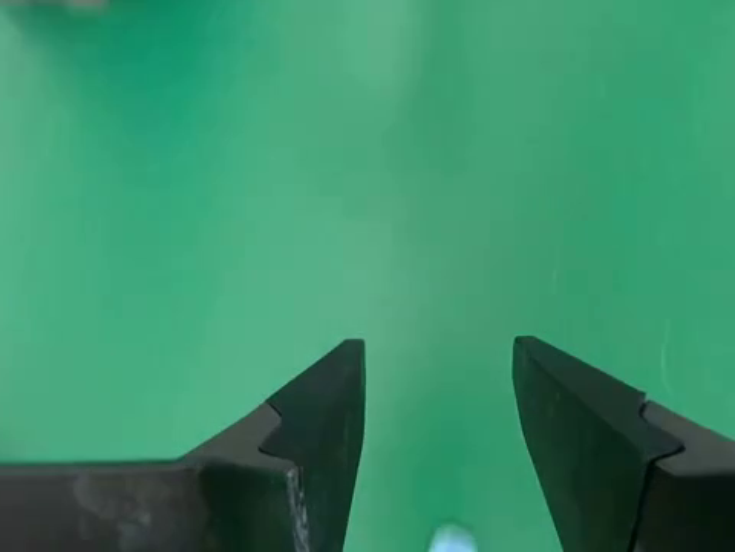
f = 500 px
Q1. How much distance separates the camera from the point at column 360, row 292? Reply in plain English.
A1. Somewhere near 246 millimetres.

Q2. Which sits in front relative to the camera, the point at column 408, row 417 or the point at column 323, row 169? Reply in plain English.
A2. The point at column 408, row 417, it seems.

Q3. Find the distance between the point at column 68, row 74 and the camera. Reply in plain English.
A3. I'd estimate 296 millimetres.

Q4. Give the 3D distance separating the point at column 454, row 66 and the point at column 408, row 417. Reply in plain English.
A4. Somewhere around 191 millimetres.

